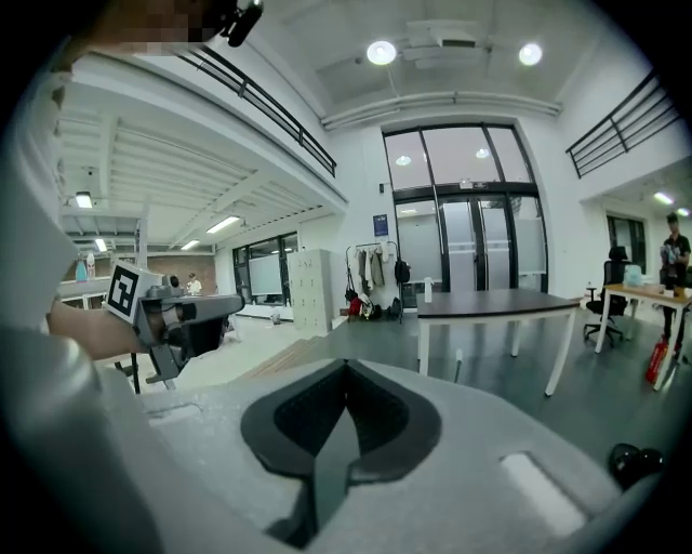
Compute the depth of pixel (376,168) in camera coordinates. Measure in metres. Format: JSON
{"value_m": 3.17}

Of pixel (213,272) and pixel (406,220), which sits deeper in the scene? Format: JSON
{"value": "pixel (213,272)"}

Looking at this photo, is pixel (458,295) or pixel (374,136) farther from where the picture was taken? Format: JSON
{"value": "pixel (374,136)"}

